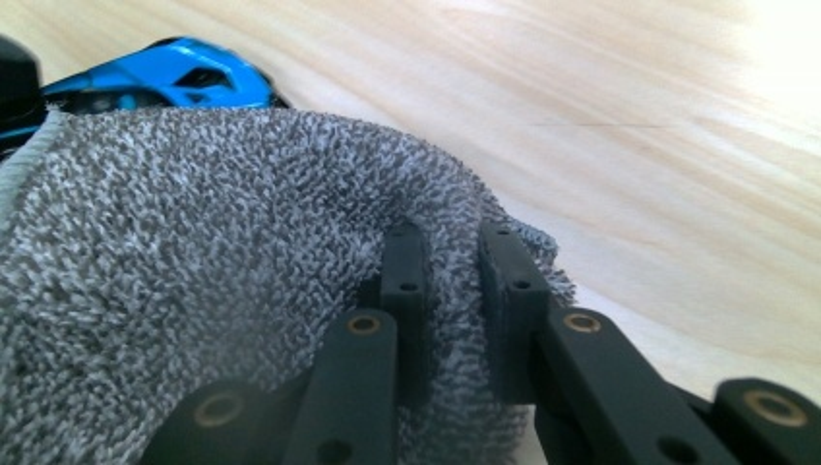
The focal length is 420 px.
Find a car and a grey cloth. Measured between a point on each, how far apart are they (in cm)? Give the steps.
Car: pixel (182, 72), depth ≈ 13.9 cm
Grey cloth: pixel (194, 221), depth ≈ 7.4 cm
Offset across the image ≈ 6.4 cm
Depth offset = 13.9 - 7.4 = 6.5 cm
Total distance = √(offset across the image² + depth offset²) = √(6.4² + 6.5²) = 9.1 cm
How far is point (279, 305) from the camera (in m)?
0.08
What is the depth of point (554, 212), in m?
0.13
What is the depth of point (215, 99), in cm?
13.7
